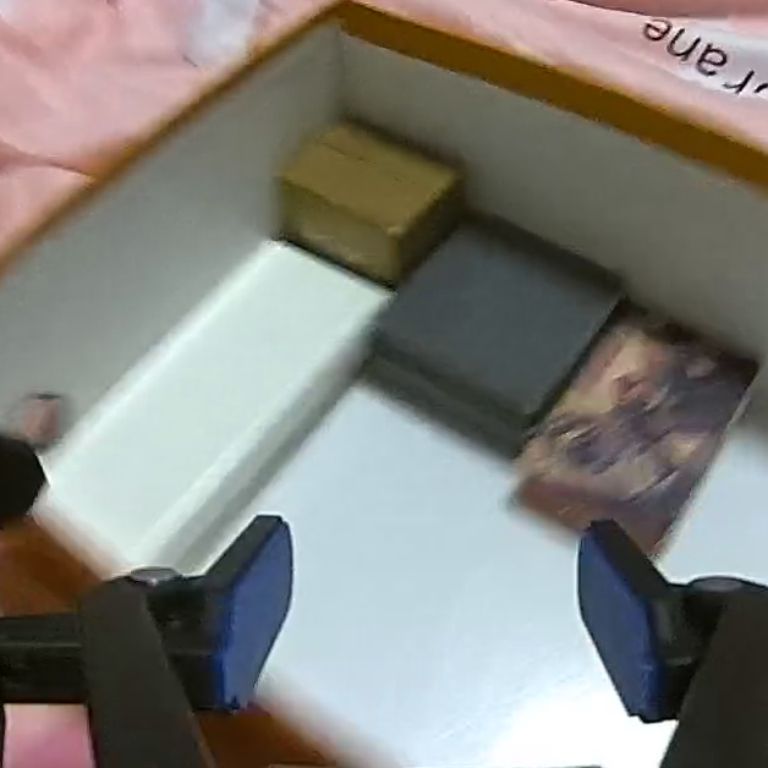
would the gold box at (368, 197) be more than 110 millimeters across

no

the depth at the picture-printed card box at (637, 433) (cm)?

31.6

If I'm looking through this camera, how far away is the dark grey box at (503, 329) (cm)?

33.5

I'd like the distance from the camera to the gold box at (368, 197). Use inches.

13.5

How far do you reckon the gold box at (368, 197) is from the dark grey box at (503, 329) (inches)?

2.8

